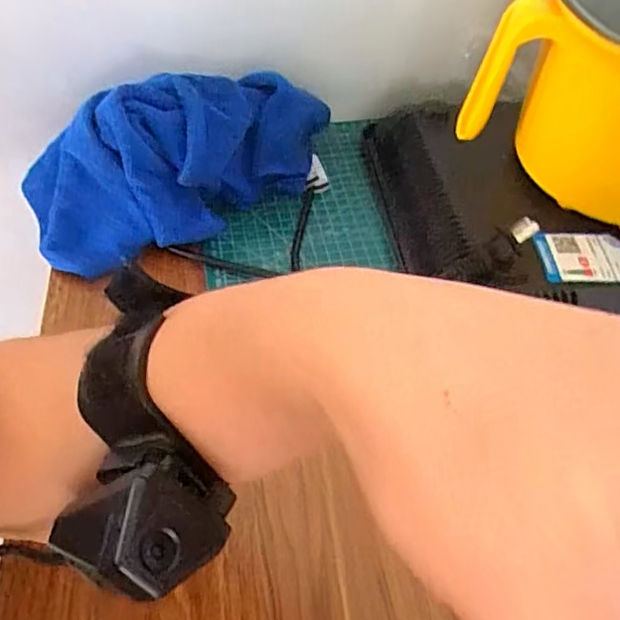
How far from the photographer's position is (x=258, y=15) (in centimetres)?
48.4

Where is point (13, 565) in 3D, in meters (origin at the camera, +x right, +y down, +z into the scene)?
(-0.152, 0.131, 0.316)

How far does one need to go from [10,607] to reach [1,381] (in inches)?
5.03

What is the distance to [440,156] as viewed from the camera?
572 mm

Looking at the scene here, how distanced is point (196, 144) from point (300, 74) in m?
0.192

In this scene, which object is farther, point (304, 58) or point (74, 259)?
point (304, 58)

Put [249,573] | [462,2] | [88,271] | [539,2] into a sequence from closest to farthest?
[249,573] → [539,2] → [88,271] → [462,2]

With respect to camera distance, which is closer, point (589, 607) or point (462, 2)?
point (589, 607)

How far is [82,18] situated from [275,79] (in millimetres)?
149

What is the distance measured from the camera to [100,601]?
1.021 ft

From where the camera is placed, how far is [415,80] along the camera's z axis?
25.33 inches

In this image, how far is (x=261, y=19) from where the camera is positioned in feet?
1.615

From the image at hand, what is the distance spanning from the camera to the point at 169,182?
0.449 metres

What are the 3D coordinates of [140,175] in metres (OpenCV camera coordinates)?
(-0.122, -0.097, 0.448)

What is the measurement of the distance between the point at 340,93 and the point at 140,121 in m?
0.270

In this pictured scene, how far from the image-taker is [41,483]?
0.242 metres

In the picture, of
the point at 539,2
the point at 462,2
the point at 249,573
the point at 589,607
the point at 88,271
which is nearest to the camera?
the point at 589,607

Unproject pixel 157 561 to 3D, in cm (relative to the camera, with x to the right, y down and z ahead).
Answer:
(-4.2, 6.9, 16.8)

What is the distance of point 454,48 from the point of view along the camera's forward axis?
589 mm

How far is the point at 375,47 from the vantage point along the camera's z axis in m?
0.569

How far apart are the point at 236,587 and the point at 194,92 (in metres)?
0.332

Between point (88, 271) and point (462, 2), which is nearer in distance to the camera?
point (88, 271)

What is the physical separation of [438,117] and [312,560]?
376 millimetres
